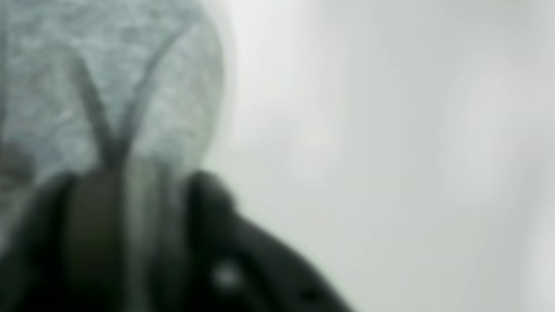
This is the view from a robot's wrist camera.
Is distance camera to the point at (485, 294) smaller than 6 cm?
no
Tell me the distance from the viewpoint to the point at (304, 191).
Judging by eye, the point at (304, 191) is 12.8 cm from the camera.
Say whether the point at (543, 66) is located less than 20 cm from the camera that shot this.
yes
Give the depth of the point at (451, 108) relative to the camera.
The range from the camera to the point at (451, 108) is 13.3 cm.
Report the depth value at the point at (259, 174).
The z-distance from the camera to the point at (259, 174) is 13.0 cm.
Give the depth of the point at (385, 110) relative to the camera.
The z-distance from the camera to the point at (385, 110) is 13.3 cm.
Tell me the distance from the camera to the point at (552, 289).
The point at (552, 289) lies at roughly 12.2 cm from the camera.
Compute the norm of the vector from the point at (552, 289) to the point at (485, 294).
The point at (485, 294) lies at a distance from the point at (552, 289) of about 1.2 cm.
